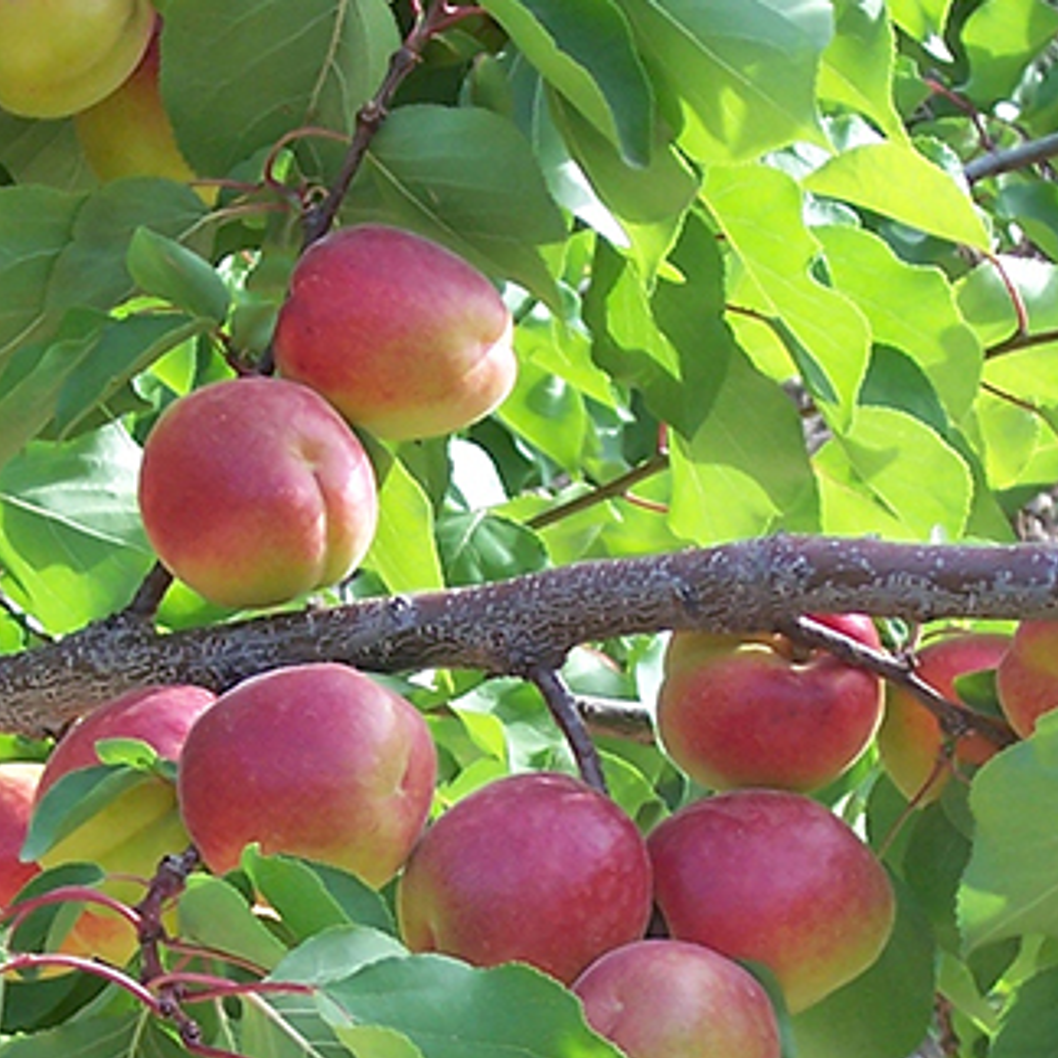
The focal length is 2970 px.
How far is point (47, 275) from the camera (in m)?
0.628
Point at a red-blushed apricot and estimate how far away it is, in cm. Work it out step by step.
Pixel: (308, 772)
Edge pixels: (181, 769), (432, 775)
Span in the image = √((432 - 181)² + (775 - 769)²) = 251 px
Real span ≈ 4.6 cm
Distance = focal length × real span / span in the image = 2970 × 4.6 / 251 = 54.4 cm
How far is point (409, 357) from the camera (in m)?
0.601
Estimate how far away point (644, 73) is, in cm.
58.4
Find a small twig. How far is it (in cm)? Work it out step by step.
Pixel: (569, 726)
Edge pixels: (540, 667), (605, 795)
Span in the image = √((605 - 540)² + (795 - 667)²) = 144 px
Real span ≈ 2.9 cm
Distance = focal length × real span / span in the image = 2970 × 2.9 / 144 = 59.8 cm
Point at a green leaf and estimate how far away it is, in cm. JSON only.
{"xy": [21, 282], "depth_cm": 62.5}
